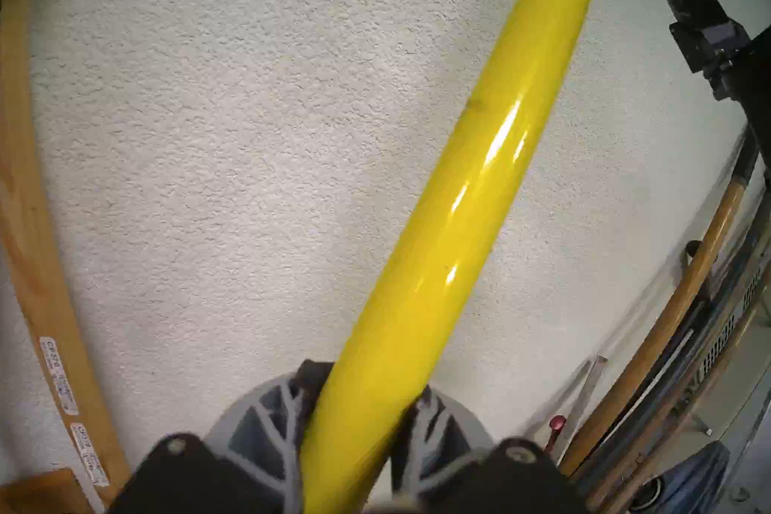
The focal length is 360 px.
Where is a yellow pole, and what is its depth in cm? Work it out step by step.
Position in the image: (409, 317)
Endpoints: (416, 206), (492, 244)
Size in the image = √((492 − 416)² + (244 − 206)²) = 85 px
Physical size ≈ 2.6 cm
Distance from the camera = focal length × physical size / size in the image = 360 × 2.6 / 85 = 11.0 cm
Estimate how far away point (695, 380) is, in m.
0.689
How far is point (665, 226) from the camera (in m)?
0.507
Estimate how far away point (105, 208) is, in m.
0.220
